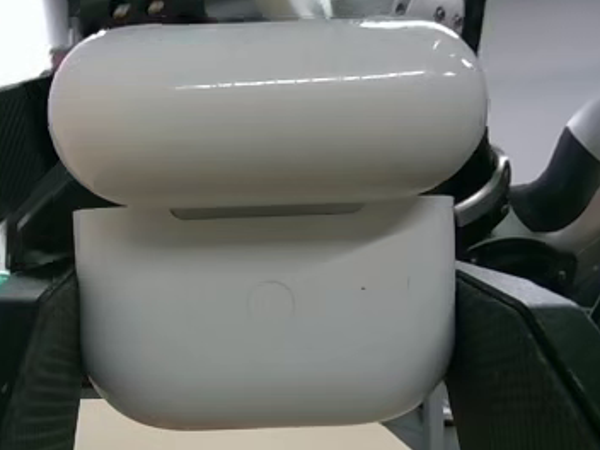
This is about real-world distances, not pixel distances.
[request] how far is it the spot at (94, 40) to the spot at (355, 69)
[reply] About 31 millimeters, straight-line.
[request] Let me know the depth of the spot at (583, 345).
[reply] I'd say 72 millimeters.
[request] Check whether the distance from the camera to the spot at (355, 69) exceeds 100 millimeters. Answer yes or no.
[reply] No
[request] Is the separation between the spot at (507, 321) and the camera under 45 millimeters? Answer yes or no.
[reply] No
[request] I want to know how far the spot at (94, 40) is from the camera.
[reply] It's 79 millimeters away.
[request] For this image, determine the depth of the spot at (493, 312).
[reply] The depth is 84 millimeters.
